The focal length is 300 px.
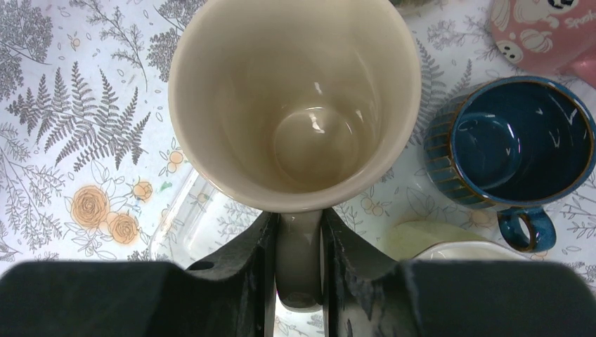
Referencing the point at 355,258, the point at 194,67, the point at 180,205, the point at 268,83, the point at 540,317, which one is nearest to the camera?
the point at 540,317

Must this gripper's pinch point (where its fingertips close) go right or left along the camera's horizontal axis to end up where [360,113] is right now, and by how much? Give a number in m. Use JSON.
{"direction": "right", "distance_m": 0.031}

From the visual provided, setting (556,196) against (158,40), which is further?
(158,40)

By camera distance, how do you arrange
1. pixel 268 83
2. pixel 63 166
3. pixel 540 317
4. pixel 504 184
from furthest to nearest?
pixel 63 166
pixel 504 184
pixel 268 83
pixel 540 317

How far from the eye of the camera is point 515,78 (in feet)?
0.558

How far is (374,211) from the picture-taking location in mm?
241

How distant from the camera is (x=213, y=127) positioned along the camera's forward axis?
0.129 m

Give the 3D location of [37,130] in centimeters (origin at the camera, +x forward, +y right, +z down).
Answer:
(29.4, -25.7, -4.0)

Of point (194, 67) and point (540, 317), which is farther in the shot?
point (194, 67)

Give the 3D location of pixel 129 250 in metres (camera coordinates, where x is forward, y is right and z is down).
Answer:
(0.273, -0.155, 0.071)

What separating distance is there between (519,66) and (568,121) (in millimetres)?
65

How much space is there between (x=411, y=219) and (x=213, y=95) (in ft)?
0.582

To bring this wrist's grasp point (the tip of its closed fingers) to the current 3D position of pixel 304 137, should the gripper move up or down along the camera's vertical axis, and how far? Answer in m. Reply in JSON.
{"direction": "up", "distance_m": 0.038}

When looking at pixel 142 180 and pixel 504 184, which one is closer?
pixel 504 184

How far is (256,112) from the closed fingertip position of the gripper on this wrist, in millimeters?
55

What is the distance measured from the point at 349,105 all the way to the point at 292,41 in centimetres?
4.5

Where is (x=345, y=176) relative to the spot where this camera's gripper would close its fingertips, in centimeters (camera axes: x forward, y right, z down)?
(1.4, 2.5, -1.6)

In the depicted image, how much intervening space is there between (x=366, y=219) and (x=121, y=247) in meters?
0.221

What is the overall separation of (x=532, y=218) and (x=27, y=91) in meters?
0.436

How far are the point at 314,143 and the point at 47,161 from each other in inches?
10.96

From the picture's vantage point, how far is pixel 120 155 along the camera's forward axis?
27.9 cm

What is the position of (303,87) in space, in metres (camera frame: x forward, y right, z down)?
(0.162, 0.002, -0.045)

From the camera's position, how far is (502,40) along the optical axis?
8.45 inches

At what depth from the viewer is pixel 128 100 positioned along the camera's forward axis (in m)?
0.279

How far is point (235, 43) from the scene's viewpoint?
129mm

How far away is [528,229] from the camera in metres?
0.178

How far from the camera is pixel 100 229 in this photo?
0.279m
